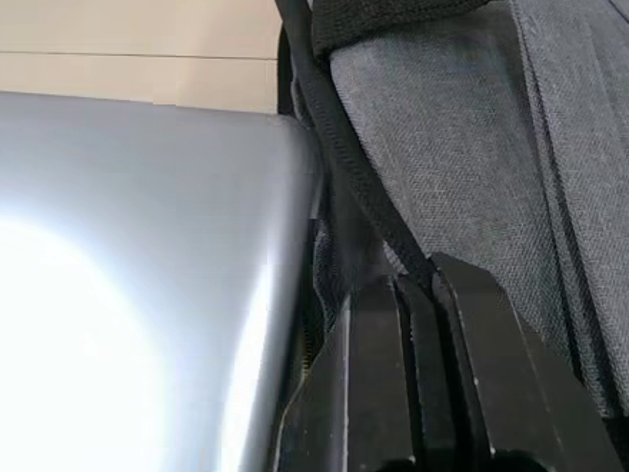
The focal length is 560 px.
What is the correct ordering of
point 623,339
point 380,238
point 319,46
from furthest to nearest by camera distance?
1. point 319,46
2. point 380,238
3. point 623,339

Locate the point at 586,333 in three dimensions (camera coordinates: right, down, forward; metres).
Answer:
(0.044, 0.016, 0.087)

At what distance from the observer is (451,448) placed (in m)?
0.060

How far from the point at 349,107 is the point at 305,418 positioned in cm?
8.2

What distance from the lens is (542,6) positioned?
0.409 feet

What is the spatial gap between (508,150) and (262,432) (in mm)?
77

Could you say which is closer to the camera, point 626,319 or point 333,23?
point 626,319

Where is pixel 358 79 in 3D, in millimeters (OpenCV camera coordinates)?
(10, -37, 133)

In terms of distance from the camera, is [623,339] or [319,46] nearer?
[623,339]

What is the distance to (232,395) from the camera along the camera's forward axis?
11.8 centimetres

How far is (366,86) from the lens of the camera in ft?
0.431

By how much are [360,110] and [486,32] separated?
0.042 m

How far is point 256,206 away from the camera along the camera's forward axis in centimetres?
14.5

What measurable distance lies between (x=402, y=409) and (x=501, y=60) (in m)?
0.101

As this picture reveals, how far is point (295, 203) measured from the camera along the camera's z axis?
139 mm

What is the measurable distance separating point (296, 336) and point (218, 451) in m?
0.030

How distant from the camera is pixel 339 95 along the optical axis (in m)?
0.134

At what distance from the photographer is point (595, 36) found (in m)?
0.133

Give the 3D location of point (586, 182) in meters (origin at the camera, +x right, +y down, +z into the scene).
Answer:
(0.050, -0.010, 0.099)

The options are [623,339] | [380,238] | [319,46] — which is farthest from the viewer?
[319,46]

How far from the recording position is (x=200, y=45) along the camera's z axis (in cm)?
27.9

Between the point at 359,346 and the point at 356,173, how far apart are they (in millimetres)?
54

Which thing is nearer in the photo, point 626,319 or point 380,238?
point 626,319
